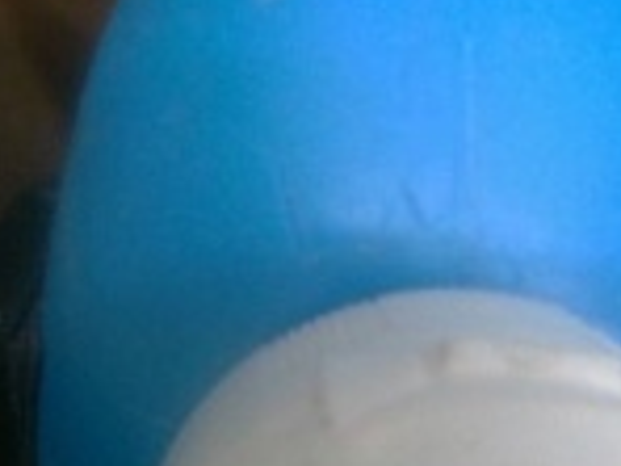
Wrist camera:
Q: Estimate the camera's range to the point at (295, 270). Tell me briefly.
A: The estimated depth of the point at (295, 270) from the camera is 6.9 centimeters.
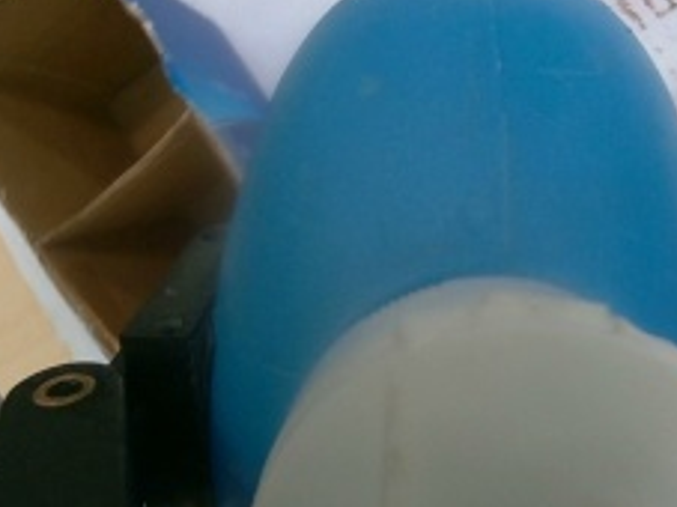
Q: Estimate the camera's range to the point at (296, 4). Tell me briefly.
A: The estimated depth of the point at (296, 4) from the camera is 43.3 centimeters.
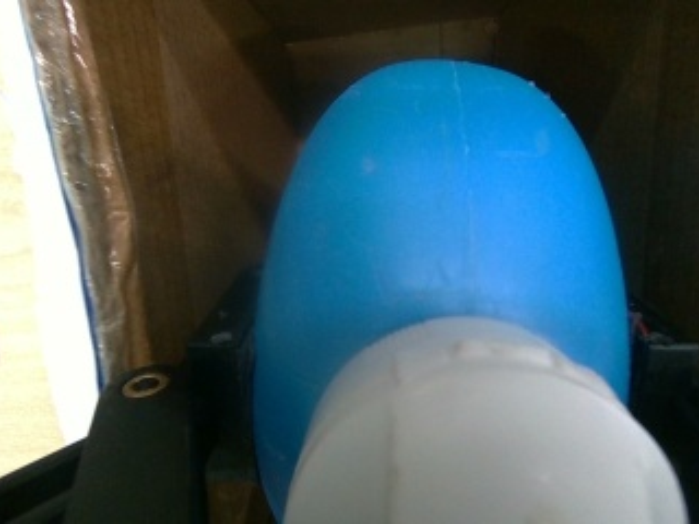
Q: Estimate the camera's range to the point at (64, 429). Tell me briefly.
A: The estimated depth of the point at (64, 429) from the camera is 27.4 centimeters.
